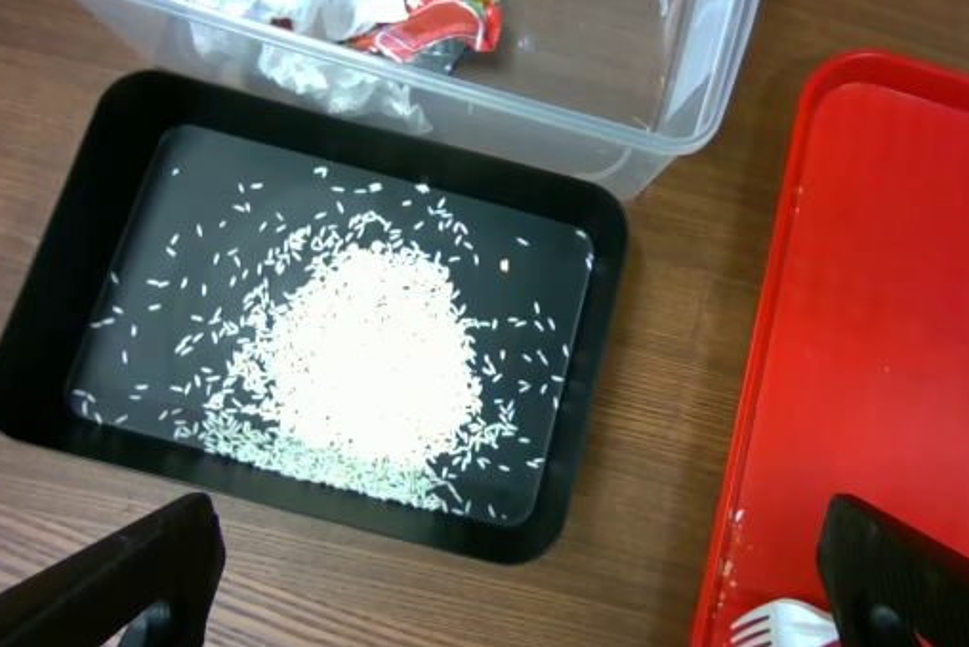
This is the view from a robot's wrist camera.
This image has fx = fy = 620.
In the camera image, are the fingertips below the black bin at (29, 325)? Yes
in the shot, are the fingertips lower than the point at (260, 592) No
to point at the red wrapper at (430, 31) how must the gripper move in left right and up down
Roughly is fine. 5 cm to the left, 6 cm up
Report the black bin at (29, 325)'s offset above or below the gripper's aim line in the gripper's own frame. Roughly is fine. 7 cm down
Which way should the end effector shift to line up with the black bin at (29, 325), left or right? Left
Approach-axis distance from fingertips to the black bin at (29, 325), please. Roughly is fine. 19 cm
